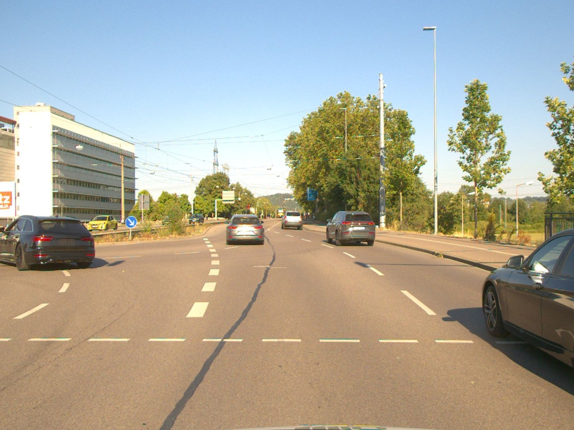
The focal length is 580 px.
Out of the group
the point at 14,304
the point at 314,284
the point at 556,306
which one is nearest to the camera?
the point at 556,306

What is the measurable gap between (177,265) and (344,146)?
4794 cm

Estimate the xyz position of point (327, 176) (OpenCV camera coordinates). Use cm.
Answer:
(417, -380, 6014)

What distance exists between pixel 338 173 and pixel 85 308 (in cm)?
5198

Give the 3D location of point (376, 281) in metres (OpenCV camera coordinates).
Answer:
(2.08, 1.47, 13.42)

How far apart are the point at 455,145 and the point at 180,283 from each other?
2195 centimetres

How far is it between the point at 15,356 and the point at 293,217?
4696 cm

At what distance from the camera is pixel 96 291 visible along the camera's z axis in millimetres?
11906

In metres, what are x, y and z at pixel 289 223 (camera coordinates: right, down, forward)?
(0.27, 0.72, 53.27)

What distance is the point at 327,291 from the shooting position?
11815 millimetres

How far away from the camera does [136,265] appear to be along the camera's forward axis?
17.5 metres

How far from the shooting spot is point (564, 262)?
232 inches

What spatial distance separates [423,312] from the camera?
911cm

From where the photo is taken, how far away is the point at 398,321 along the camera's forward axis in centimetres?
832

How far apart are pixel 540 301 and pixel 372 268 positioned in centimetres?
1032

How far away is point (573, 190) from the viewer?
21.0 m

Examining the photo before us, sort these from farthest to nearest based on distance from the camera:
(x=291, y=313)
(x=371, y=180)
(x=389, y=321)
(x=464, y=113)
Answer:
(x=371, y=180), (x=464, y=113), (x=291, y=313), (x=389, y=321)

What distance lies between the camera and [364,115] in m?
62.6

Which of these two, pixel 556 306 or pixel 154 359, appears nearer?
pixel 556 306

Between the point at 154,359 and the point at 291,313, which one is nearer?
the point at 154,359

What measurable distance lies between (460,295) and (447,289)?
98 cm

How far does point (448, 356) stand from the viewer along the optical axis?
6.24m

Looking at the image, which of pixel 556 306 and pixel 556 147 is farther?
pixel 556 147
